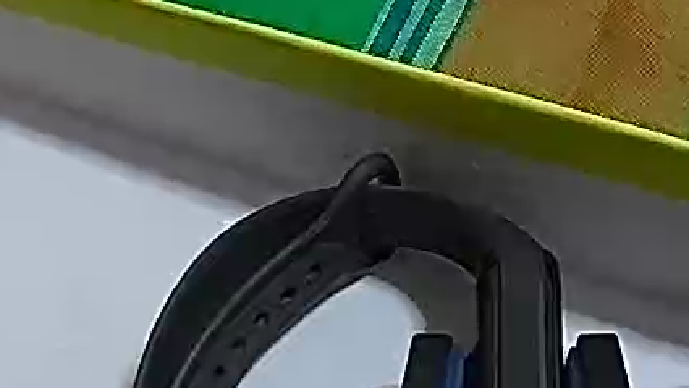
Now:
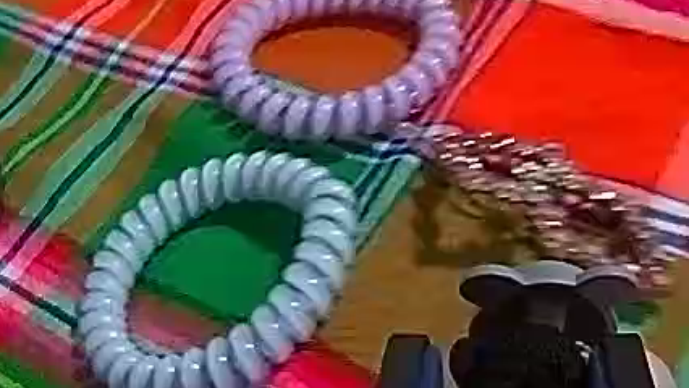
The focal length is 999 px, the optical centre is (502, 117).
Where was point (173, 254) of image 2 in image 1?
out of view
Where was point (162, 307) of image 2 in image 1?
out of view
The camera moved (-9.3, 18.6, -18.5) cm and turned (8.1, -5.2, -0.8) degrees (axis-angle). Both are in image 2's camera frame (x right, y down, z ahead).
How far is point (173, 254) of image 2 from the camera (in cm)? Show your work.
Same point in image 1: out of view, so can't triangulate
Estimated depth ≈ 18.2 cm
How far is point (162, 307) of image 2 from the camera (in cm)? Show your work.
Same point in image 1: out of view, so can't triangulate
Estimated depth ≈ 17.3 cm
